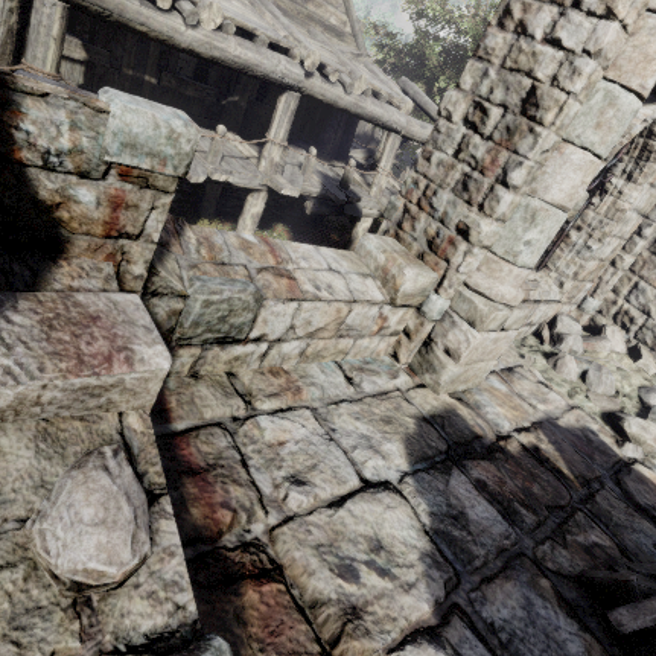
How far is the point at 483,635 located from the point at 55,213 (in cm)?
367

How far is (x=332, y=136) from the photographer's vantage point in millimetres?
14139

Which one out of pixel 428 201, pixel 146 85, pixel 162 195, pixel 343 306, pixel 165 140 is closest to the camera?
pixel 165 140

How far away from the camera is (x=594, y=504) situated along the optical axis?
529cm

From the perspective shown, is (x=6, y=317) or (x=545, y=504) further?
(x=545, y=504)

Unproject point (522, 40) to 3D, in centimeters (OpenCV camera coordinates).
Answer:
(195, -288, 463)

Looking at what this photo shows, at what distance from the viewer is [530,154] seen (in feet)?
15.2

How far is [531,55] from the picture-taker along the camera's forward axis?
4573 mm

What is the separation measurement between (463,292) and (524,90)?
2.15 metres

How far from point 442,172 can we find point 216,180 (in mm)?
5541

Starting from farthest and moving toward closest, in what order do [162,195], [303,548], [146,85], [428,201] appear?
1. [146,85]
2. [428,201]
3. [303,548]
4. [162,195]

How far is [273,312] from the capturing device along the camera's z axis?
14.1 feet

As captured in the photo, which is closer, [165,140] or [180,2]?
[165,140]

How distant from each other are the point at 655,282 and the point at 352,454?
7.49 m

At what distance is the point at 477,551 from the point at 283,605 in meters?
1.76

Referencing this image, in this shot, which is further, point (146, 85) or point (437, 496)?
point (146, 85)

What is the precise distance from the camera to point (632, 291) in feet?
29.4

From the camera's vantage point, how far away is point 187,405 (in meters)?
3.90

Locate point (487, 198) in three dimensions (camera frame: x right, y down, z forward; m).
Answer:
(1.67, -1.36, 4.97)

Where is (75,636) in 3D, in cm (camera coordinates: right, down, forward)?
(-85, 104, 175)

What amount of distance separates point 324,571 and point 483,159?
411cm

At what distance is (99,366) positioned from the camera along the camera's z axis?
6.91 feet

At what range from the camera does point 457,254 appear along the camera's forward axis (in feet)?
17.2
